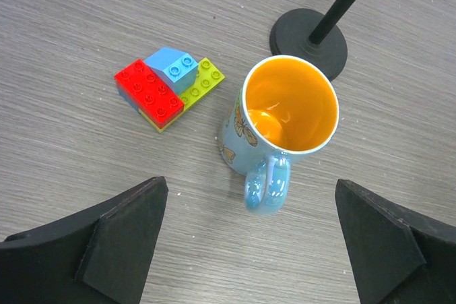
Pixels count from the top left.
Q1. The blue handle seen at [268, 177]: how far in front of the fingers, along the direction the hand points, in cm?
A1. Around 4.8 cm

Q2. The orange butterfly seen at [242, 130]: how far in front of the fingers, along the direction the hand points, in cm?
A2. Around 7.9 cm

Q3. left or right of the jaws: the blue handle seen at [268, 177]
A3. Right

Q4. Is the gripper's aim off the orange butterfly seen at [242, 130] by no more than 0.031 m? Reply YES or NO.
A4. NO

